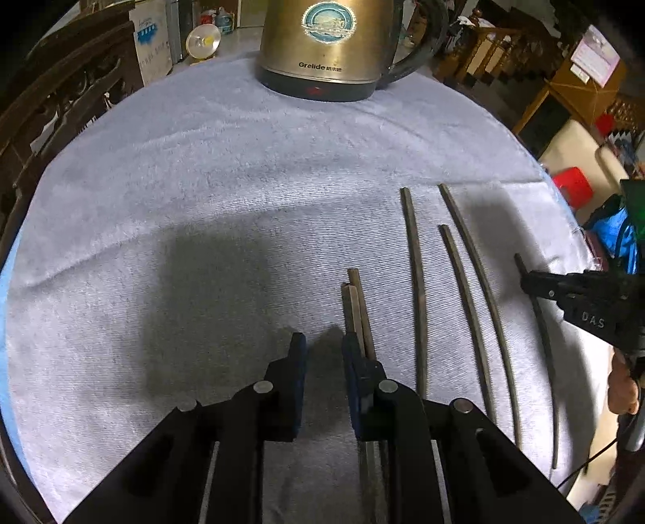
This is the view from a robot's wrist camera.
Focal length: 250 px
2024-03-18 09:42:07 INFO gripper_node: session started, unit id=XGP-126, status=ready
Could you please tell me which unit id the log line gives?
XGP-126

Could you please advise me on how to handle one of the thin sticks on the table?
Grip it gently near the middle and lift it slowly so that it doesn't snap or roll.

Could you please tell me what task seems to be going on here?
Picking up or arranging thin sticks

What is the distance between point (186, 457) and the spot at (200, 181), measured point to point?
160mm

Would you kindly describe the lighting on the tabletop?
The tabletop is fairly bright, with soft shadows falling across the cloth.

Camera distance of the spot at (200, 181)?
148mm

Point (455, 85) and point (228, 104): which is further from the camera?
point (455, 85)

